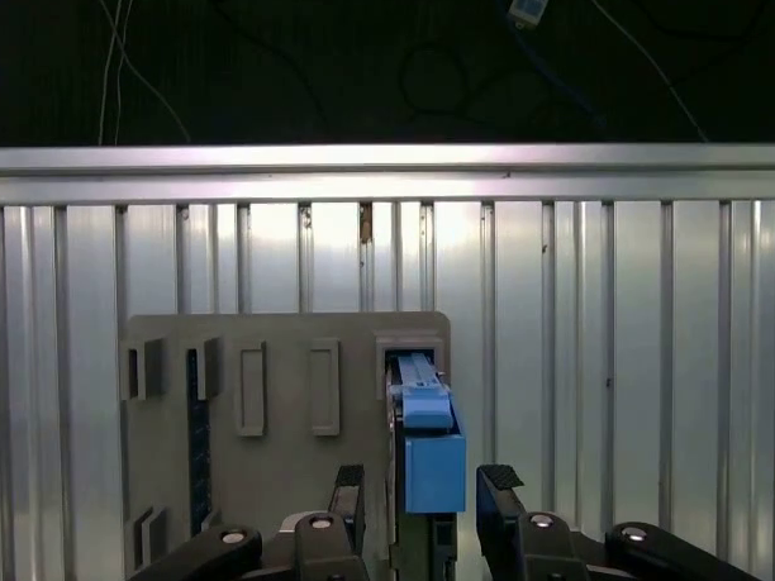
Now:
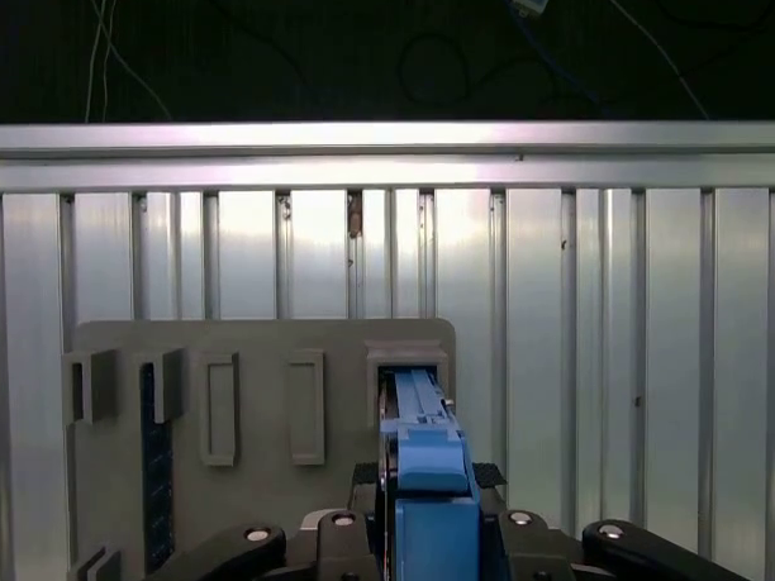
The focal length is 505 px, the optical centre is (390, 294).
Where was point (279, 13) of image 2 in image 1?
[286, 25]
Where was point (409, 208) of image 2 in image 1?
[412, 217]
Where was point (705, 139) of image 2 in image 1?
[665, 159]
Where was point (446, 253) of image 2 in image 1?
[443, 256]
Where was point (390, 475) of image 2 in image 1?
[397, 419]
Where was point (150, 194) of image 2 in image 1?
[191, 206]
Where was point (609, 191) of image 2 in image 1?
[583, 203]
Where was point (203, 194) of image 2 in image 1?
[236, 205]
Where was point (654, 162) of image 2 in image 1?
[621, 178]
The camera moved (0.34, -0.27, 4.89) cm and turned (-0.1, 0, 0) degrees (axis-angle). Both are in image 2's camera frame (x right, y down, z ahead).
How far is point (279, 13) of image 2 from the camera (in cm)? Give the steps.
Same point in image 1: (286, 25)
Lens distortion: small
With the camera's turn undone = (286, 25) rotated by (0.1, 0, 0) degrees = (286, 24)
Shift in y = 24 - 13 = 11 px
Pixels from centre = 24 - 294 = -270 px
Depth = (focal length * move down - pixels from centre * move ahead) / shift = (505 * (-0.27) - (-270) * 4.89) / 11 = (-136.35 - (-1320.3)) / 11 = 1183.95 / 11 = 107.6 cm
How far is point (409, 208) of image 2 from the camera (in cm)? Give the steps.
Same point in image 1: (412, 217)
Lens distortion: small
With the camera's turn undone = (412, 217) rotated by (0.1, 0, 0) degrees = (412, 216)
Shift in y = 216 - 208 = 8 px, too small to triangulate
Depth by eye: about 28.1 cm
